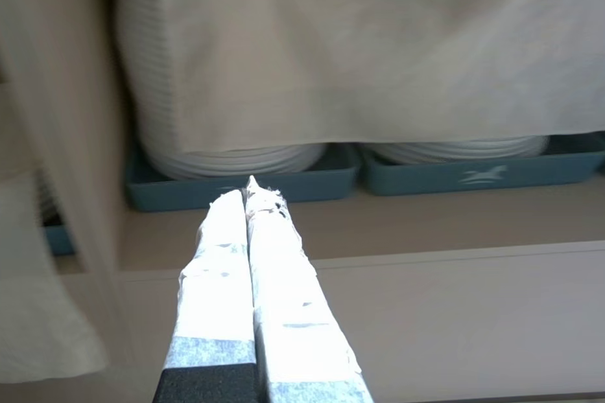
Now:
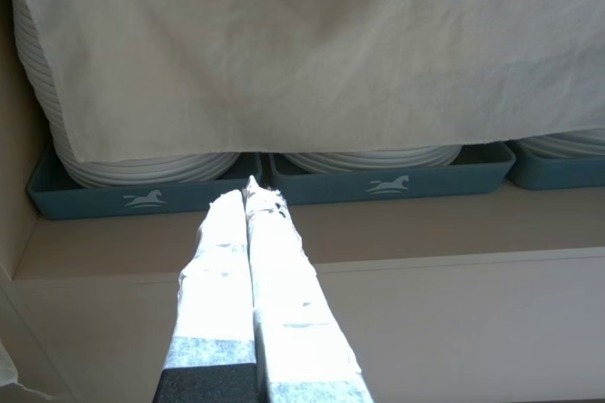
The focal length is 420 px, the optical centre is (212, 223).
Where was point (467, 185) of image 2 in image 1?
[560, 176]
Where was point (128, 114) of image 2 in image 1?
[240, 104]
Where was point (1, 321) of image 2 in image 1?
[98, 311]
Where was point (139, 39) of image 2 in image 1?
[264, 29]
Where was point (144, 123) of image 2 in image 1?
[254, 113]
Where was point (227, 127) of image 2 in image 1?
[334, 118]
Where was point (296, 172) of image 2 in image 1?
[391, 163]
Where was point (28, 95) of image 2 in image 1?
[118, 87]
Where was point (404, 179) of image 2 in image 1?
[501, 169]
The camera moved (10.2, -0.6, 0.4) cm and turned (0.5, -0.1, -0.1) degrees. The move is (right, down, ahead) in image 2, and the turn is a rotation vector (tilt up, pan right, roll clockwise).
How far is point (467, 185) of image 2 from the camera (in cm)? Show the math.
In image 1: (560, 176)
Lens distortion: small
With the camera's turn undone = (560, 176) rotated by (-0.5, 0.1, 0.1) degrees = (561, 180)
Parallax in x = 561 − 467 = 94 px
Pixels from centre = 561 − 212 = 349 px
Depth = (focal length × move right − pixels from centre × move ahead) ÷ parallax = (420 × 10.2 − 349 × 0.4) ÷ 94 = (4284 − 139.6) ÷ 94 = 4144.4 ÷ 94 = 44.1 cm
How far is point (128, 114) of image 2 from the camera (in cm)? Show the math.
In image 1: (240, 104)
Lens distortion: small
With the camera's turn undone = (240, 104) rotated by (-0.5, 0.1, 0.1) degrees = (241, 108)
Parallax in x = 241 − 128 = 113 px
Pixels from centre = 241 − 212 = 29 px
Depth = (focal length × move right − pixels from centre × move ahead) ÷ parallax = (420 × 10.2 − 29 × 0.4) ÷ 113 = (4284 − 11.6) ÷ 113 = 4272.4 ÷ 113 = 37.8 cm
